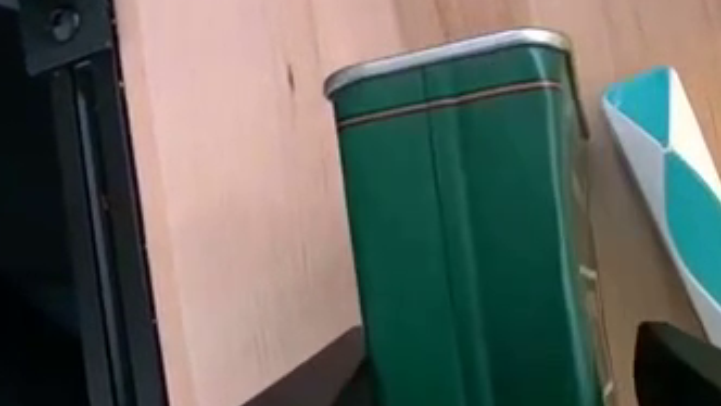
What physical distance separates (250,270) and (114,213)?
0.128ft

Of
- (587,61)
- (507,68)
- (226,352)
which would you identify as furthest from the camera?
(226,352)

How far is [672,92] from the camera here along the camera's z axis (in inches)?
4.67

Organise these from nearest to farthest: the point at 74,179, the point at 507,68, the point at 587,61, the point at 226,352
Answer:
the point at 507,68 < the point at 587,61 < the point at 226,352 < the point at 74,179

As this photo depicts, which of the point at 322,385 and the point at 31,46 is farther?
the point at 31,46

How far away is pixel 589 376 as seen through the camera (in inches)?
2.96

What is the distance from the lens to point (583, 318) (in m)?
0.076

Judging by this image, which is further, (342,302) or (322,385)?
(342,302)

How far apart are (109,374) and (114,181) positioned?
0.045 m

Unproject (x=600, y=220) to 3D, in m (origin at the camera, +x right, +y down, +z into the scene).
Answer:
(0.046, 0.003, 0.130)

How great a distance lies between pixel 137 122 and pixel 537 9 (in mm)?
96

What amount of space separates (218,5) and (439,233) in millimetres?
110

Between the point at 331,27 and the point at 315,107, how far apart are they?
0.018 metres

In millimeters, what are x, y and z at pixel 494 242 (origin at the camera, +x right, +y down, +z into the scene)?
(15, 4, 80)

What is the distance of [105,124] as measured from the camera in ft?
0.585

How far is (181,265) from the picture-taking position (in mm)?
167

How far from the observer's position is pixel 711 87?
126 millimetres

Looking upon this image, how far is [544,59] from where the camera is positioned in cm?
8.0

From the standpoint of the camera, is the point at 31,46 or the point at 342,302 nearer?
the point at 342,302

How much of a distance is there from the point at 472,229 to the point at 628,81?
0.061 m

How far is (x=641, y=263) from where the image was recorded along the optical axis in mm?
126

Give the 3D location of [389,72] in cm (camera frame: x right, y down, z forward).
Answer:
(0.4, -1.6, 8.6)

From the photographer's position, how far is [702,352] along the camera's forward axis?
0.086 m
